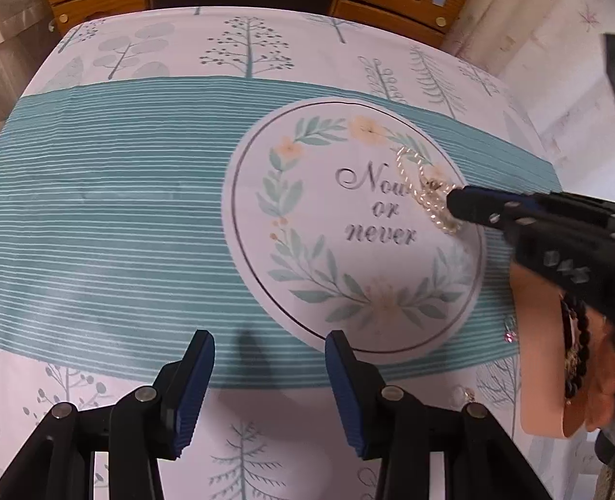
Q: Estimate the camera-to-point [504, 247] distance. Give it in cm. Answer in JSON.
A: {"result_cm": 21.9}
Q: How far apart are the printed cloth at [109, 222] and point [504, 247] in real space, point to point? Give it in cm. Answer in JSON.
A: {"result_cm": 30.3}
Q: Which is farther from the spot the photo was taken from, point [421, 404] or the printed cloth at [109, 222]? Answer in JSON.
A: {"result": "printed cloth at [109, 222]"}
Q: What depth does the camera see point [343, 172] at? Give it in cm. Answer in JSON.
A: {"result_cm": 19.9}
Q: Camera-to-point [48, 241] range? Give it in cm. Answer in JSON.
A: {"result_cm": 13.5}
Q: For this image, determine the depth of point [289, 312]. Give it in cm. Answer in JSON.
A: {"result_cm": 15.9}
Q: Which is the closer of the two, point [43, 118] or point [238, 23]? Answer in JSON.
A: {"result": "point [43, 118]"}
